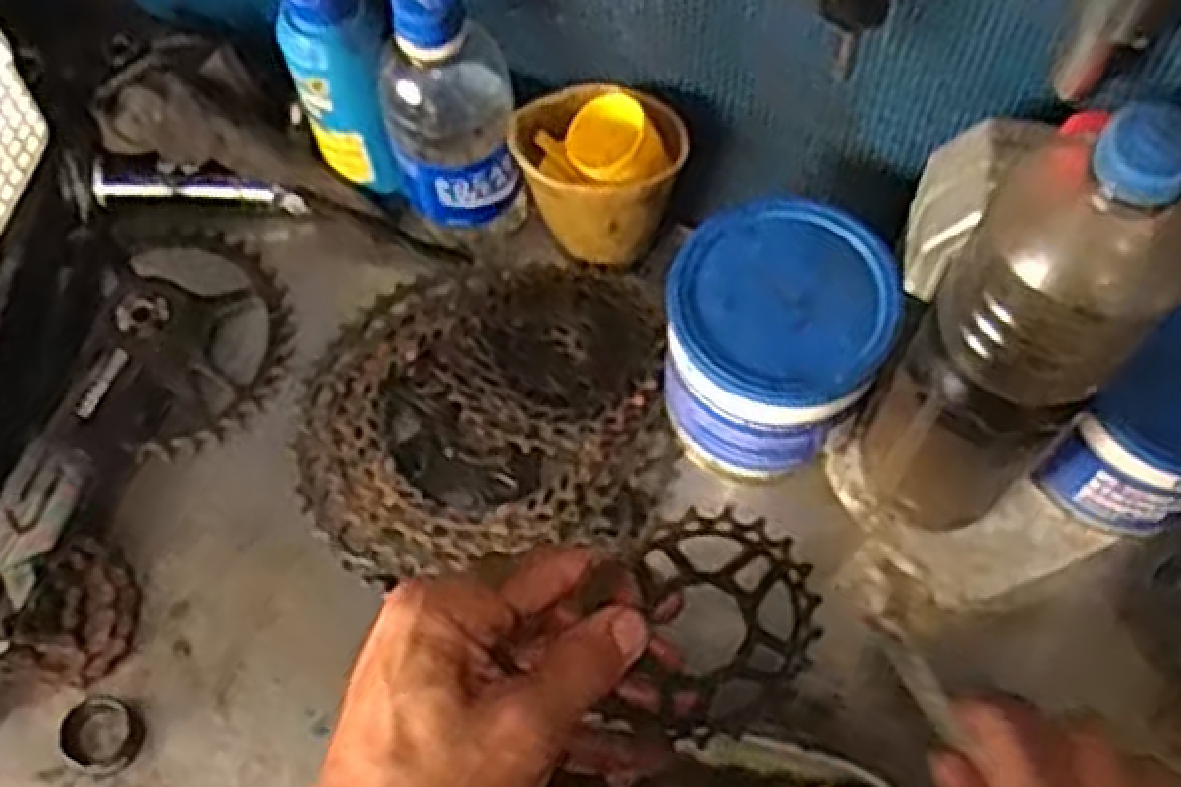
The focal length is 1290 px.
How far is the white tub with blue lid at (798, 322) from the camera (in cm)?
62.1
